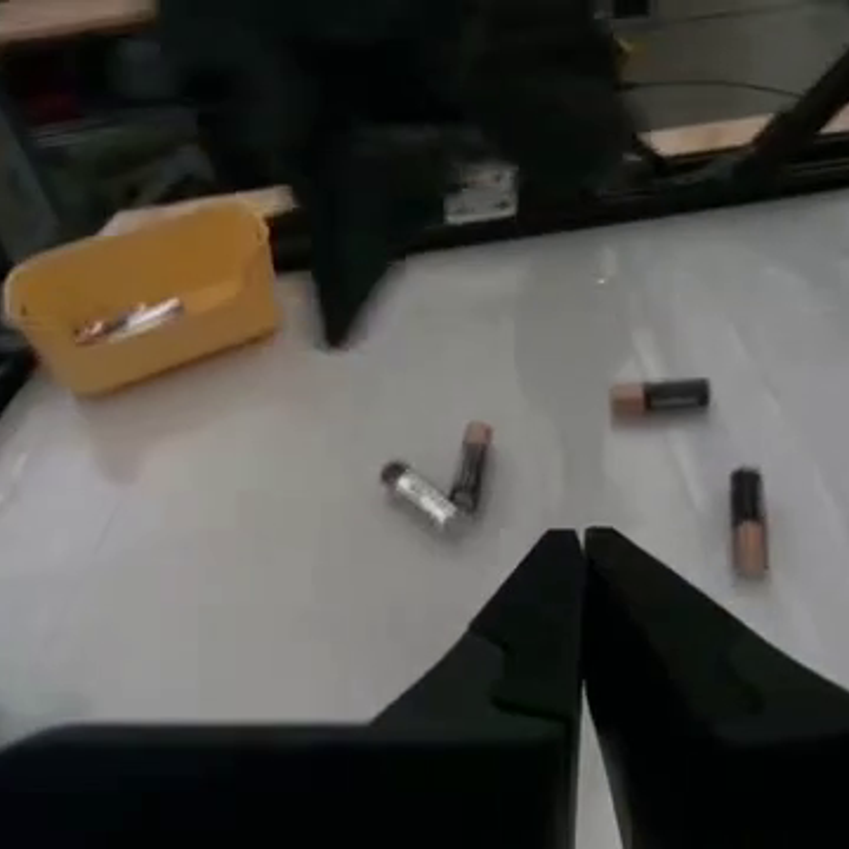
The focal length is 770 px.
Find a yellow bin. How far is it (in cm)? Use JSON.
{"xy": [149, 298], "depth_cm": 52.4}
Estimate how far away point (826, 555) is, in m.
0.303
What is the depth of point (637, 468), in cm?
35.4
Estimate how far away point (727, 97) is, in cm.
320.4
